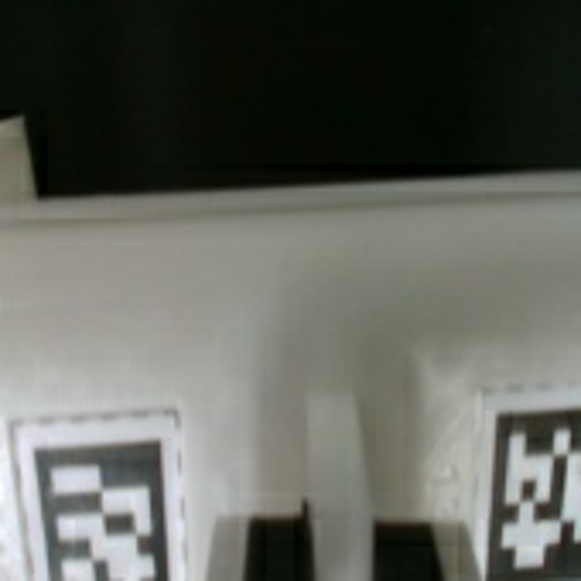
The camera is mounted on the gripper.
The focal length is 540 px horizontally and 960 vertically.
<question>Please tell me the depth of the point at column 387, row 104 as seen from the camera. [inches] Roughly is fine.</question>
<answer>Around 6 in.</answer>
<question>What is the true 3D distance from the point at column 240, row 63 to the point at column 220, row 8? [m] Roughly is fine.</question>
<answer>~0.01 m</answer>
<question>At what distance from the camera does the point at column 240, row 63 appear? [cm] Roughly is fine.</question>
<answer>Roughly 14 cm.</answer>
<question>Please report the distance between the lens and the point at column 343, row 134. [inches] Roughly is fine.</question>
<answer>Around 6 in.</answer>
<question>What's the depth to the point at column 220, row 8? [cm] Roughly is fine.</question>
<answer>That's 14 cm.</answer>
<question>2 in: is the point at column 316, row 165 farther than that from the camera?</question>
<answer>yes</answer>
